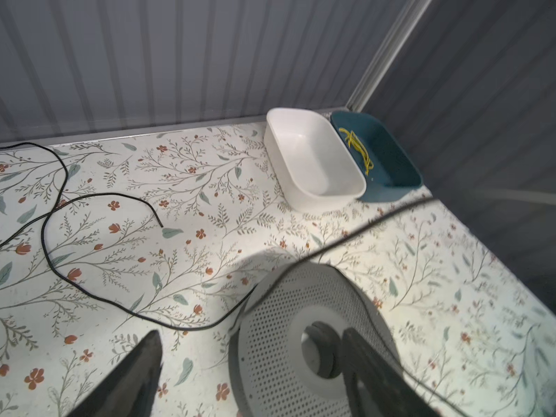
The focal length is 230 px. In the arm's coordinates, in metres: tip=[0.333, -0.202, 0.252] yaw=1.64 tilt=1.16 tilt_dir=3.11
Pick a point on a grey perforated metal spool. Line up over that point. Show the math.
Grey perforated metal spool: at (277, 387)
Where the gripper would land: (205, 390)
Offset right in the picture ≈ 0.067 m
Offset up in the picture ≈ -0.002 m
Picture right, in the arm's axes = (cos(yaw), sin(yaw)) = (cos(1.64), sin(1.64)) = (-0.069, 0.998)
Picture up, in the arm's axes = (-sin(yaw), cos(yaw)) = (-0.998, -0.069)
Move = offset right × picture right + offset up × picture up = 0.067 × (-0.069, 0.998) + (-0.002) × (-0.998, -0.069) = (-0.003, 0.067) m
New position = tip + move = (0.333, -0.202) + (-0.003, 0.067) = (0.330, -0.135) m
Length of the move = √((-0.003)² + 0.067²) = 0.067 m
Lined up already (within 0.02 m)? 0.067 ≥ 0.02, so no
